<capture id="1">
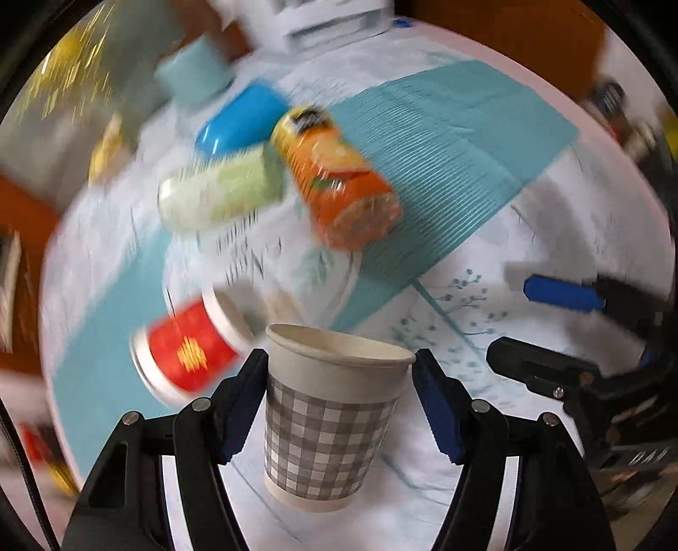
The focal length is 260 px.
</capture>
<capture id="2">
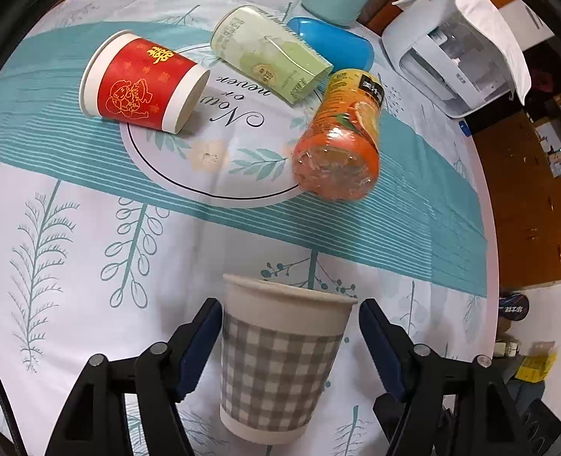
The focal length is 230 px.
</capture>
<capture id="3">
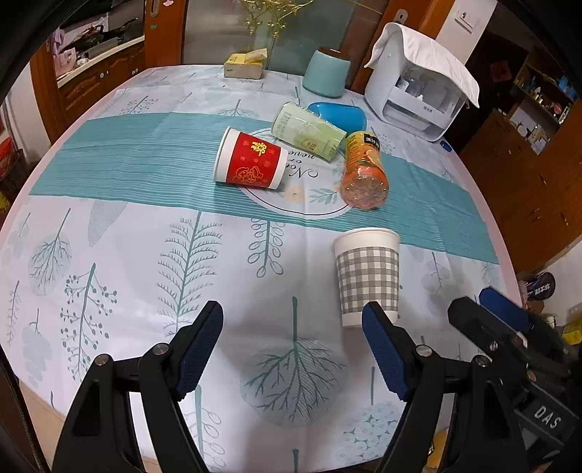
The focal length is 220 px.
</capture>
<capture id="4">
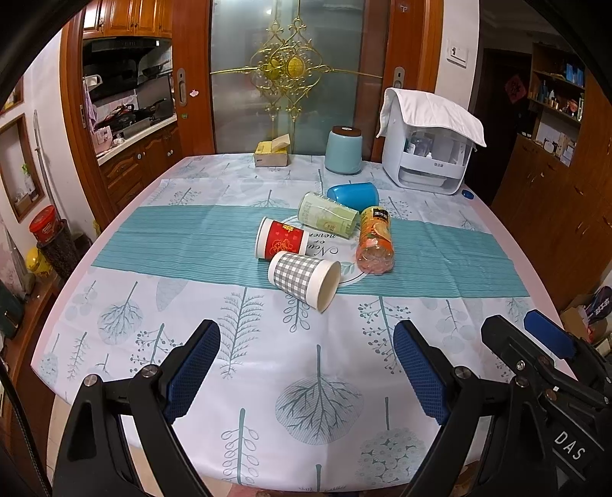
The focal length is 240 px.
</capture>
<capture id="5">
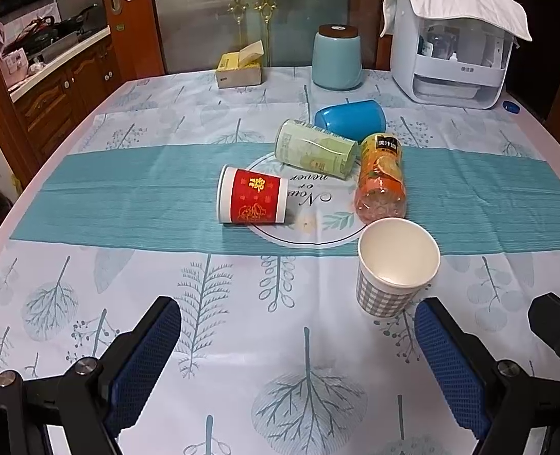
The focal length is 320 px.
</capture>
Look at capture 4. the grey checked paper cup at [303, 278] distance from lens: 0.298 m
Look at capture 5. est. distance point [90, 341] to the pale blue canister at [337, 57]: 0.653 m
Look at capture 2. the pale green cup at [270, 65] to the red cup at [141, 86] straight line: 0.108 m
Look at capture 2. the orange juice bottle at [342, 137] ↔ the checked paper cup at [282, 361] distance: 0.132 m
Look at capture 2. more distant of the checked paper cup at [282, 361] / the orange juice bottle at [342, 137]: the orange juice bottle
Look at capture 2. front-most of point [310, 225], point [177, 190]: point [177, 190]
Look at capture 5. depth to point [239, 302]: 0.320 m
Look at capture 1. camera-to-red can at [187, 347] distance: 0.147 m
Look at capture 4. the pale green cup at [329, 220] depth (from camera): 0.421 m
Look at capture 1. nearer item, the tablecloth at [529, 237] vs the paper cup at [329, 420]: the paper cup
